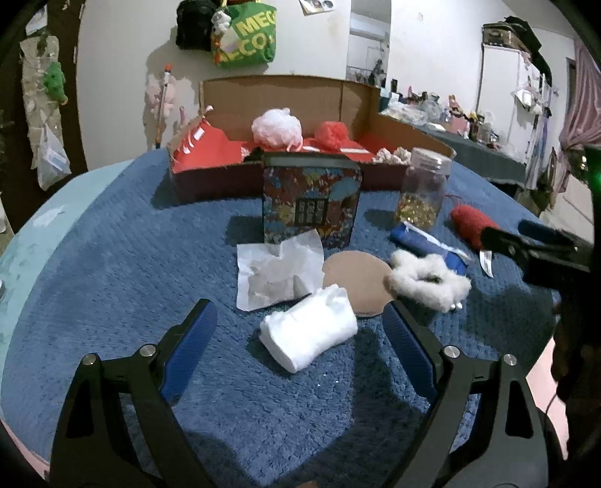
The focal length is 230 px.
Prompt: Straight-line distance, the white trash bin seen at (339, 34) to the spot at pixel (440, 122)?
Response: The camera can't see the white trash bin from here.

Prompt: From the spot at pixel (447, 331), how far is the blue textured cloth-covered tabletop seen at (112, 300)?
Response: Estimated: 221 mm.

